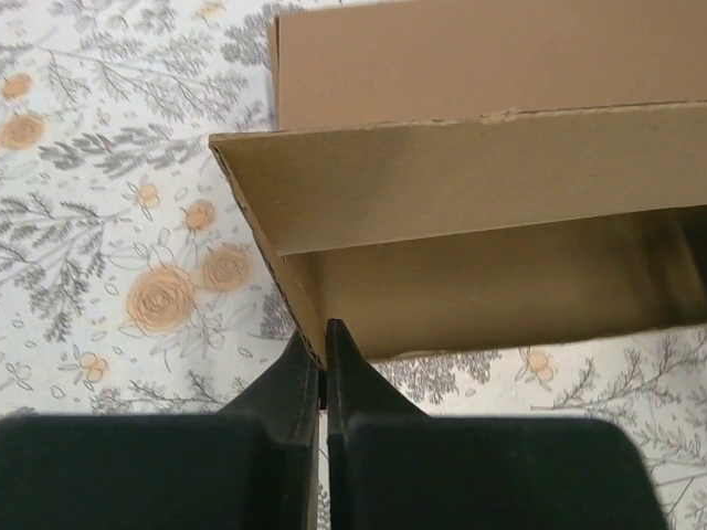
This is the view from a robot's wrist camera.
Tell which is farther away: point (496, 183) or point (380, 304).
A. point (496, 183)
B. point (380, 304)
B
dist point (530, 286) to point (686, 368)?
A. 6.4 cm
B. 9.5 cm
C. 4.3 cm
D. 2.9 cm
B
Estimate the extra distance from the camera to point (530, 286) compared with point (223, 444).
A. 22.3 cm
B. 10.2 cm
A
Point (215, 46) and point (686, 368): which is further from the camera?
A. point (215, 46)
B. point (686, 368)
A
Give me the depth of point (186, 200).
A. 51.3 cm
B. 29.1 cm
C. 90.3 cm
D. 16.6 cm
B
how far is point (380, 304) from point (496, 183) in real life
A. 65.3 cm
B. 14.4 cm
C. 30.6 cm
B
